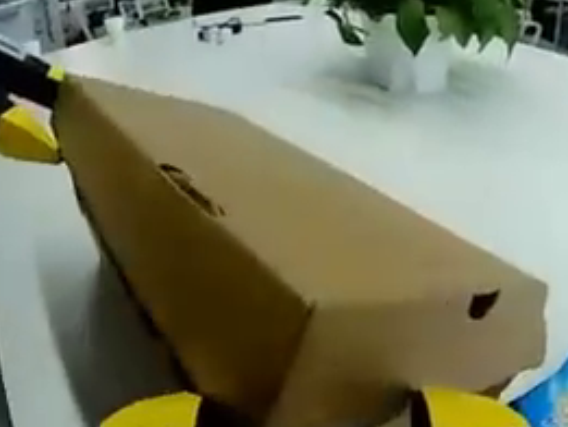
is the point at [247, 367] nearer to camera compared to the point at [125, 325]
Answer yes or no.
Yes.

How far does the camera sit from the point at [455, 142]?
~20.7 inches.

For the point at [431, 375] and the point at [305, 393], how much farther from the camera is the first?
~0.9 inches.

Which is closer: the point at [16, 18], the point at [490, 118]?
The point at [490, 118].

